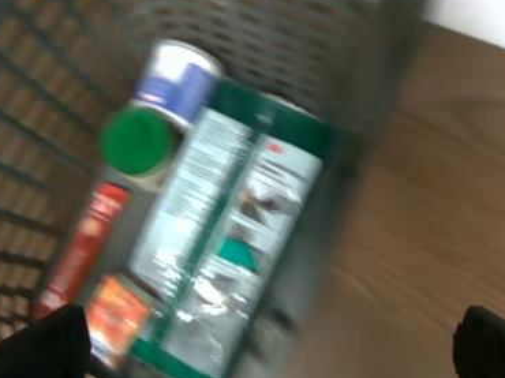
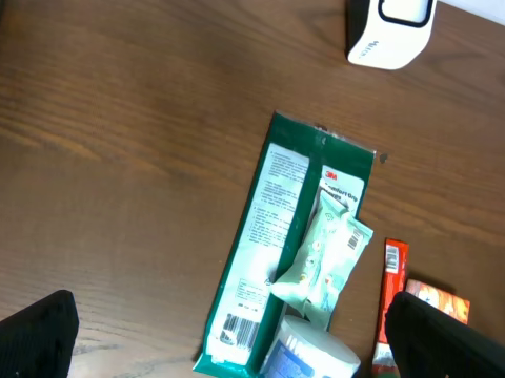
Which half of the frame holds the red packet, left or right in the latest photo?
right
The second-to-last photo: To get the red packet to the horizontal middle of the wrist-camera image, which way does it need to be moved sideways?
right
